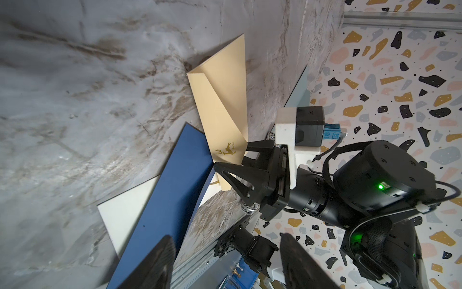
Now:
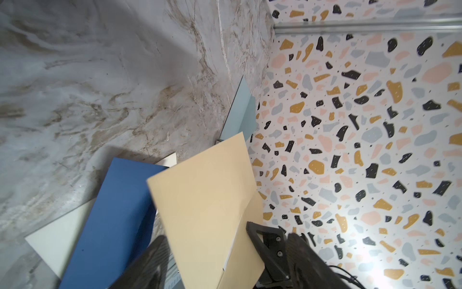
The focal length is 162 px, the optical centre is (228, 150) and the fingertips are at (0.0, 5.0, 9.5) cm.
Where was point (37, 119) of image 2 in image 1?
[135, 67]
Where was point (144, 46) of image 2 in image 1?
[243, 2]
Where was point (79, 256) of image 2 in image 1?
[138, 235]
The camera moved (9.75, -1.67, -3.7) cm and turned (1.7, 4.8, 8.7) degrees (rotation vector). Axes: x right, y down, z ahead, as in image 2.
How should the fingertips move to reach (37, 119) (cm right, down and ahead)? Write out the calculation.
Same point in image 1: (135, 67)
Lens distortion: small
Corrected for the turn = (135, 67) rotated by (-1.7, -4.8, -8.7) degrees = (106, 85)
Shift in x = 106 − 37 = 69 px
Pixels from centre = 106 − 228 = -122 px
Depth = (focal length × move right − pixels from centre × move ahead) / shift = (162 × 9.75 − (-122) × (-3.7)) / 69 = (1579.5 − 451.4) / 69 = 1128.1 / 69 = 16.3 cm
Right of the camera ≈ -19.3 cm
Down from the camera ≈ -3.0 cm
From the fingertips = (right, down, depth) − fingertips = (-19.3, -3.0, 16.3) − (0.0, 5.0, 9.5) = (-19.3, -8.0, 6.8) cm
Would closing now pinch that exact spot? no
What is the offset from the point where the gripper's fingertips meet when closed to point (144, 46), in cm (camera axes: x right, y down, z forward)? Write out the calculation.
Same point in image 1: (243, 2)
Lens distortion: small
Corrected for the turn = (243, 2) rotated by (-1.7, -4.8, -8.7) degrees = (208, 11)
Shift in x = 208 − 144 = 64 px
Pixels from centre = 208 − 228 = -20 px
Depth = (focal length × move right − pixels from centre × move ahead) / shift = (162 × 9.75 − (-20) × (-3.7)) / 64 = (1579.5 − 74) / 64 = 1505.5 / 64 = 23.5 cm
Right of the camera ≈ -12.2 cm
Down from the camera ≈ -14.1 cm
From the fingertips = (right, down, depth) − fingertips = (-12.2, -14.1, 23.5) − (0.0, 5.0, 9.5) = (-12.2, -19.1, 14.0) cm
Would closing now pinch that exact spot? no
